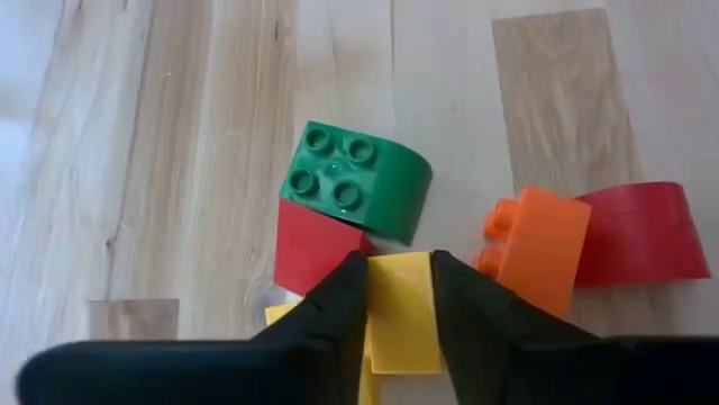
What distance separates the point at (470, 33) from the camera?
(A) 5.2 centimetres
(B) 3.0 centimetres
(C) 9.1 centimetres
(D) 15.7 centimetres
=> D
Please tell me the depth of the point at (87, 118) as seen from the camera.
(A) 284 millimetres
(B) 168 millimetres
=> B
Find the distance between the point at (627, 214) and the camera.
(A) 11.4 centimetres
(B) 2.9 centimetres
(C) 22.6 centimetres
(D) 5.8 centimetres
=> A
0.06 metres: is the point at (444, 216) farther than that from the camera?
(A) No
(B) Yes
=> B
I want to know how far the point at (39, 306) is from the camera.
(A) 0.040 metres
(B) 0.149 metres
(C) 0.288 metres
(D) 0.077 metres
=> B
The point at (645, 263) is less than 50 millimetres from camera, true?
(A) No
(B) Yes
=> A
